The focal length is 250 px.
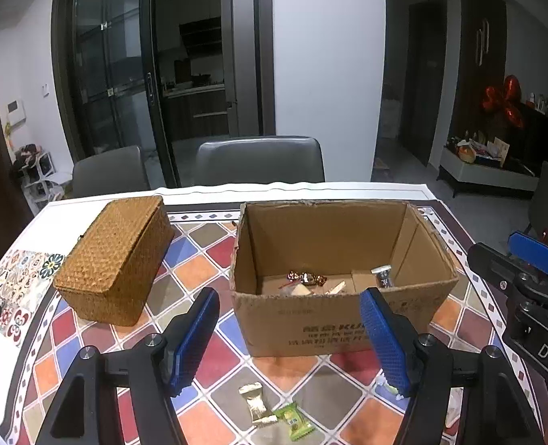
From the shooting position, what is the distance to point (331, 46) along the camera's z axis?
1.007 metres

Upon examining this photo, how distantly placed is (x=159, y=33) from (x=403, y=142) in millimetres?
3798

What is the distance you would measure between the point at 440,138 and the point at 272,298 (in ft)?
8.945

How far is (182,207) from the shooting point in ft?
1.994

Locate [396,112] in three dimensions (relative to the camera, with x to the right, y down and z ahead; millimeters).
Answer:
(1703, -1568, 2924)

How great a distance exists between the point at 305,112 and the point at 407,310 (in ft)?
4.060

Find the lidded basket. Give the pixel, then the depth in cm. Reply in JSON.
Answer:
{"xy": [116, 259], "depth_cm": 32.8}

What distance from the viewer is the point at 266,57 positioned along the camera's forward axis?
106.5 centimetres

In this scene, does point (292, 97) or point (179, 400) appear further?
point (292, 97)

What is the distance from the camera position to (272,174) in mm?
689

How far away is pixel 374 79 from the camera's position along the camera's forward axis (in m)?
1.097

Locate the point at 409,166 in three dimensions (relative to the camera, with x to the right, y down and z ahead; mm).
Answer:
(1517, -642, 2445)

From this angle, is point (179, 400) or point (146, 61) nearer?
point (179, 400)

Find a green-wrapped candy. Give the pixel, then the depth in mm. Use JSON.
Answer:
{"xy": [293, 424], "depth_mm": 210}

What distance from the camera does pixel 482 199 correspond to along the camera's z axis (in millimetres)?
1876

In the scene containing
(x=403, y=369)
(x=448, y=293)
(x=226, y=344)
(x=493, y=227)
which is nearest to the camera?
(x=403, y=369)

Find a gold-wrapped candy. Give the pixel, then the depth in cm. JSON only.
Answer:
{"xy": [257, 401], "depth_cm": 23.8}

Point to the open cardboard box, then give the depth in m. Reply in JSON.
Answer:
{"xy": [341, 275], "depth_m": 0.391}

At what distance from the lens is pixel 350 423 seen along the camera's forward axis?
211 millimetres

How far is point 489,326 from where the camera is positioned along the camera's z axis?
270 millimetres

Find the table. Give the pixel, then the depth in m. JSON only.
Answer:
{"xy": [217, 361], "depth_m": 0.293}

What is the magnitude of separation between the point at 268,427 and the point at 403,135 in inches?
142.27
